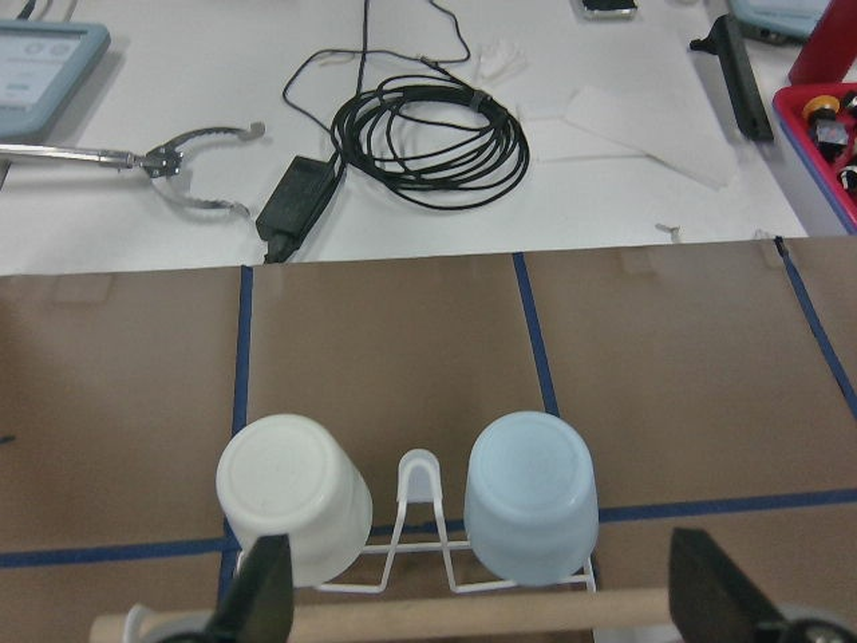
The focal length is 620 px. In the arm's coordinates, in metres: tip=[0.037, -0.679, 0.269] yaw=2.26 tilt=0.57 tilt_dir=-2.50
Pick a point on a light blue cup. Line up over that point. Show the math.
Light blue cup: pixel (530, 503)
Going straight down, the gripper lands at: (441, 603)
Error right in the picture ≈ 0.040 m
Error up in the picture ≈ 0.038 m
Picture right, in the arm's axes = (cos(yaw), sin(yaw)) = (cos(2.26), sin(2.26)) = (-0.636, 0.772)
Picture up, in the arm's axes = (-sin(yaw), cos(yaw)) = (-0.772, -0.636)
Move = error right × picture right + error up × picture up = 0.040 × (-0.636, 0.772) + 0.038 × (-0.772, -0.636) = (-0.055, 0.007) m
Goal = tip + move = (0.037, -0.679) + (-0.055, 0.007) = (-0.018, -0.672) m
Length of the move = √((-0.055)² + 0.007²) = 0.055 m
Lined up already (within 0.02 m)? 0.055 ≥ 0.02, so no
